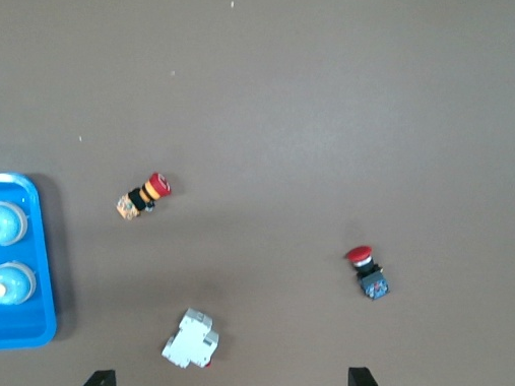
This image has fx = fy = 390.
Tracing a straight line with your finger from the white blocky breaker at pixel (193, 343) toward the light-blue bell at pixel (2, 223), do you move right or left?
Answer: Left.
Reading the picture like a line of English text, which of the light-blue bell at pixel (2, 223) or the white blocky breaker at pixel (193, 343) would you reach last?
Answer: The white blocky breaker.
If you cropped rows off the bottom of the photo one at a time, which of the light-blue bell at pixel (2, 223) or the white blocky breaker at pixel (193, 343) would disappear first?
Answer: The white blocky breaker.
